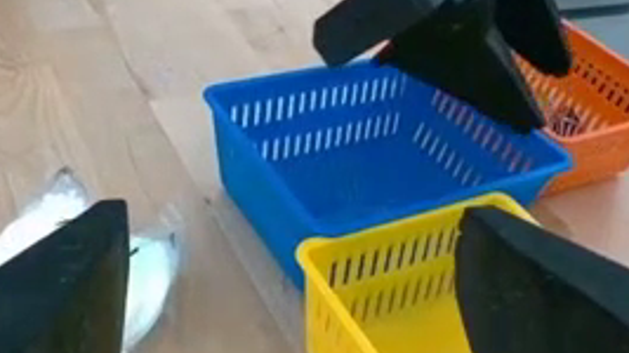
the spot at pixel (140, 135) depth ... 16.8 inches
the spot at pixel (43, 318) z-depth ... 2.7 inches
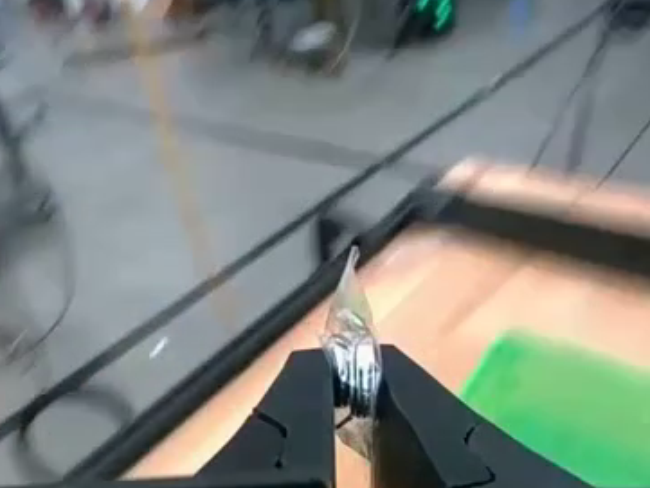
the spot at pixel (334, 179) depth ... 108.9 inches
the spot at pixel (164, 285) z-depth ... 84.0 inches
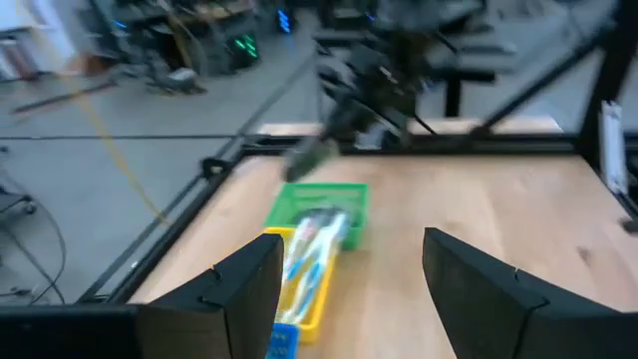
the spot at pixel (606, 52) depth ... 20.3 inches
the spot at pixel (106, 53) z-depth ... 205.8 inches
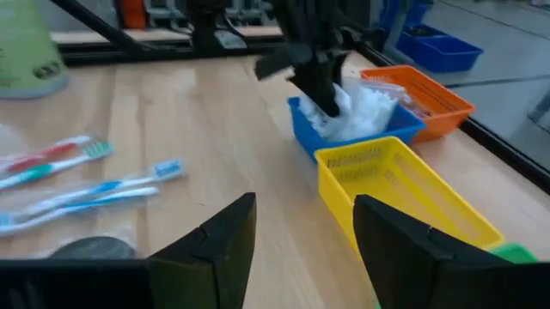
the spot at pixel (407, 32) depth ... 118.9 inches
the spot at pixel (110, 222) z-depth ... 11.0 inches
